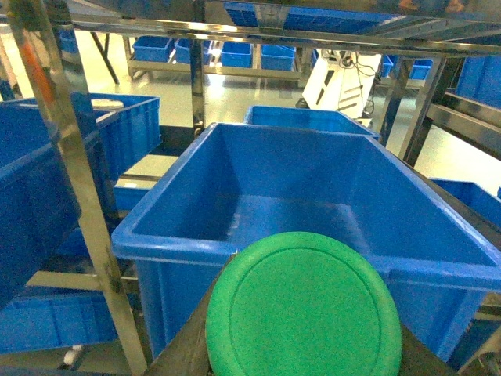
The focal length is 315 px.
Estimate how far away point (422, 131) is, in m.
1.033
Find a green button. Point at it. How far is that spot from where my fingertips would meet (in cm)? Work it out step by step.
Where the fingertips would meet: at (283, 265), depth ≈ 10.1 cm
Green button: at (304, 309), depth ≈ 6.6 cm
Ahead = object depth − fingertip depth = 6.6 − 10.1 = -3.5 cm
Right of the fingertips ≈ 0.1 cm
Down from the fingertips ≈ 0.2 cm
Straight-line distance = √(ahead² + right² + down²) = √((-3.5)² + 0.1² + 0.2²) = 3.5 cm
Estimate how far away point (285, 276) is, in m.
0.068
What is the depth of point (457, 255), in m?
0.318
